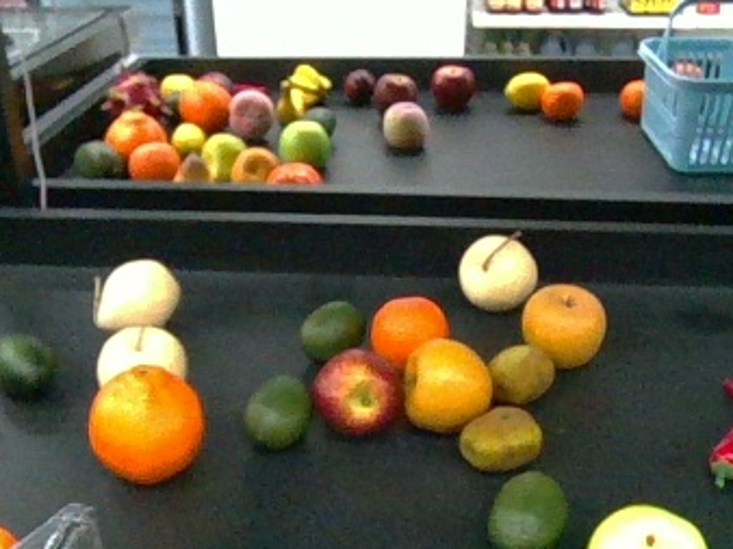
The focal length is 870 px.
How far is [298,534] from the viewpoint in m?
0.674

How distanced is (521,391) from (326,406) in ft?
0.631

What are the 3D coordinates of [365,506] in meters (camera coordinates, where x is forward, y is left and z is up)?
(0.702, 0.001, -0.192)

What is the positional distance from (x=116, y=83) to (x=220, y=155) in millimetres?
589

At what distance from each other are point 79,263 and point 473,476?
0.620 m

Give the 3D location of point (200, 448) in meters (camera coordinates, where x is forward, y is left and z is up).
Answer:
(0.774, 0.150, -0.158)

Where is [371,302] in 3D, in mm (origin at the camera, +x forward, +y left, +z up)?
(1018, -6, -35)

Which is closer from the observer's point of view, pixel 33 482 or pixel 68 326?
pixel 33 482

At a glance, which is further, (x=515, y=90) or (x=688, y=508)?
(x=515, y=90)

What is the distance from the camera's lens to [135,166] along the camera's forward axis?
4.515 ft

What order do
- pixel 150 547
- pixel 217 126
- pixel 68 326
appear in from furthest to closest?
1. pixel 217 126
2. pixel 68 326
3. pixel 150 547

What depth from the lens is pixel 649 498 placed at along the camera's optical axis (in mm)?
705

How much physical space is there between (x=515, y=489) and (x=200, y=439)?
0.274 metres

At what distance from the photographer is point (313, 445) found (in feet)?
2.544

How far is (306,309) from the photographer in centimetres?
100.7

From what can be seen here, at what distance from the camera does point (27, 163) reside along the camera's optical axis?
114.8 centimetres

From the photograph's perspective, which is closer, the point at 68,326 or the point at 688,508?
the point at 688,508

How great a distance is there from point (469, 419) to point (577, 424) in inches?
4.34

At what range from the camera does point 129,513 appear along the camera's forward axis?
27.48 inches

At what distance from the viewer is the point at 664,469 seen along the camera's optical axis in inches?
29.14

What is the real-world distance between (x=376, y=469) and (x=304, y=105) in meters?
1.142

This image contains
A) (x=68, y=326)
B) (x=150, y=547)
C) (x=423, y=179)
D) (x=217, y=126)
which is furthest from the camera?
(x=217, y=126)

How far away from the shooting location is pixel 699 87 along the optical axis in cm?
135.2
